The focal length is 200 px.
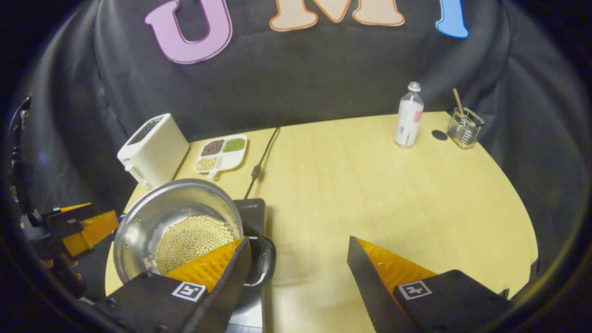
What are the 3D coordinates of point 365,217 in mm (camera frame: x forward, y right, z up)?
(347, 134, -113)

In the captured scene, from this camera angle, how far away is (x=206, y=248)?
0.877ft

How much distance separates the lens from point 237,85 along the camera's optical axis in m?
0.482

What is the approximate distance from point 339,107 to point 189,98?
0.468 m

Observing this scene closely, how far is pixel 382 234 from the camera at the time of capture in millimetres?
314

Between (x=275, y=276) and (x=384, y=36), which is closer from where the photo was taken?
(x=275, y=276)

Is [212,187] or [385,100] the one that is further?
[385,100]

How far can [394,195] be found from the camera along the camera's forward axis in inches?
14.63

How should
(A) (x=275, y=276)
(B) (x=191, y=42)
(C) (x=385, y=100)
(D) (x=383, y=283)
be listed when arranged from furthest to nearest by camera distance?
(C) (x=385, y=100) > (B) (x=191, y=42) > (A) (x=275, y=276) > (D) (x=383, y=283)

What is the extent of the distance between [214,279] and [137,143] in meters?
0.492

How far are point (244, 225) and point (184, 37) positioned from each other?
0.540 meters

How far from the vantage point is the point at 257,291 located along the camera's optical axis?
21.5 centimetres

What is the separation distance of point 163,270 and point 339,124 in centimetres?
62.0

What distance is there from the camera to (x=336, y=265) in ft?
0.940

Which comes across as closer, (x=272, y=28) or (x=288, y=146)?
(x=272, y=28)

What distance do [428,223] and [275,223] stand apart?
1.009ft

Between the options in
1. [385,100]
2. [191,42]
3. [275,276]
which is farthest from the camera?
[385,100]

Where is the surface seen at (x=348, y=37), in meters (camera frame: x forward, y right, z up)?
(0.383, 0.132, 0.373)

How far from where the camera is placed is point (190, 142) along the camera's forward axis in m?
0.617

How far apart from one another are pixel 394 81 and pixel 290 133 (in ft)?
1.243

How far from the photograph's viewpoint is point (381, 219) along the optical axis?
13.27 inches

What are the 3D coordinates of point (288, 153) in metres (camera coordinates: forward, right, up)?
(0.517, -0.021, 0.039)

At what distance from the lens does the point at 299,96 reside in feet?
1.740
